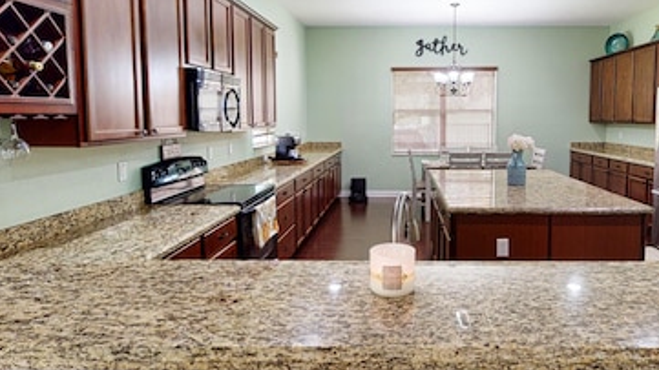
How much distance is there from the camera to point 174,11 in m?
2.90

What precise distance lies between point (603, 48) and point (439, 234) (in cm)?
527

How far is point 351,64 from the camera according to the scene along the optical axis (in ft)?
24.7

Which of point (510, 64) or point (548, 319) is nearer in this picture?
point (548, 319)

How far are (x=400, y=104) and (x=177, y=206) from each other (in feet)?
17.0

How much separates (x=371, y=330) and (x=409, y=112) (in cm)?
712

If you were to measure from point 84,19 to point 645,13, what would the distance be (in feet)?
22.1

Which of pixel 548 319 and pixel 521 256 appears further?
pixel 521 256

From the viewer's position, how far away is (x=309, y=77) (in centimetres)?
763

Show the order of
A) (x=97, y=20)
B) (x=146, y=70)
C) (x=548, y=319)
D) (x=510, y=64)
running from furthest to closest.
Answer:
1. (x=510, y=64)
2. (x=146, y=70)
3. (x=97, y=20)
4. (x=548, y=319)

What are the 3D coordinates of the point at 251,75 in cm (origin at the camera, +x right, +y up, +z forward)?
(-69, 102, 435)

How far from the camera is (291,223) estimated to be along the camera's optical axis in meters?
4.48

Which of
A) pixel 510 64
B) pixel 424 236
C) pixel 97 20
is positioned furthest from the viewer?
pixel 510 64

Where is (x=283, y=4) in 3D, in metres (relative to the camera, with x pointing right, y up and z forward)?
(-0.56, 2.38, 6.06)

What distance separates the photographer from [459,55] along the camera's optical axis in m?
7.22

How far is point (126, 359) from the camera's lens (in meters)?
0.71

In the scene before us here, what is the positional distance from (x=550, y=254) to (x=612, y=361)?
7.81 feet

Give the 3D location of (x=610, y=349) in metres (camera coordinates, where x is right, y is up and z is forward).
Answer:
(0.40, -0.23, 0.63)

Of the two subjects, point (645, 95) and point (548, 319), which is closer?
point (548, 319)

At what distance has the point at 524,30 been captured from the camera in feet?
22.9

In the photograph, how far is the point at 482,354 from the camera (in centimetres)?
64

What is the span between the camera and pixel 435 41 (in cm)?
720

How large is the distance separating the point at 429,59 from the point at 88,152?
583 centimetres
